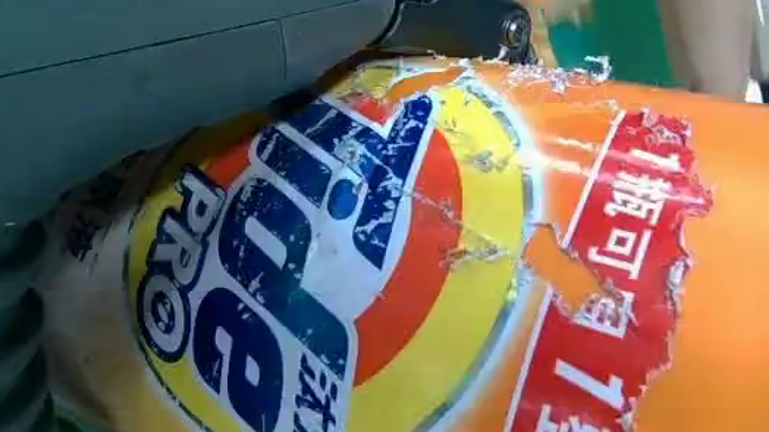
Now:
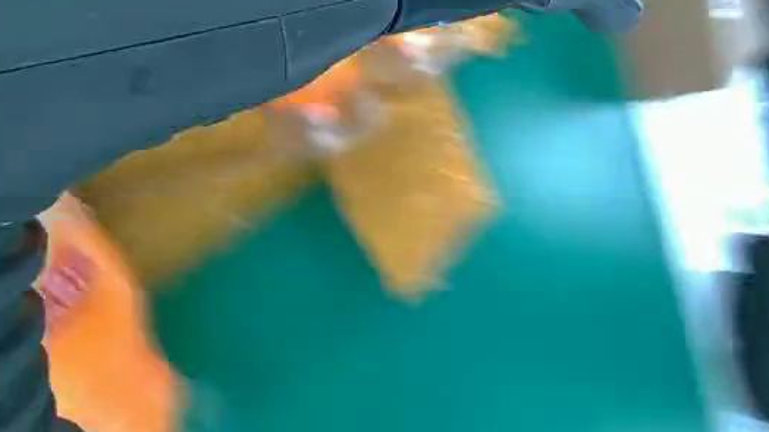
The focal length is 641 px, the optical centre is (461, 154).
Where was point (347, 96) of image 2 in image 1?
hidden
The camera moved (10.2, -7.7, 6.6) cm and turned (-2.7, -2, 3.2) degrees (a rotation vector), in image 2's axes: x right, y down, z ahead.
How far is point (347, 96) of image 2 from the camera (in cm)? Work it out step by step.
Same point in image 1: hidden, so can't triangulate
Depth by eye: about 41.5 cm
